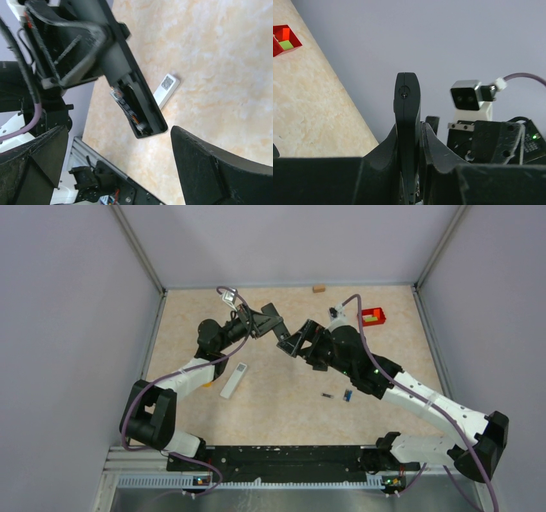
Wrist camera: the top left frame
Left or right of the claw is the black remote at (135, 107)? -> right
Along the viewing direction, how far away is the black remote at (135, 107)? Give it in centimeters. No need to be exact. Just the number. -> 16
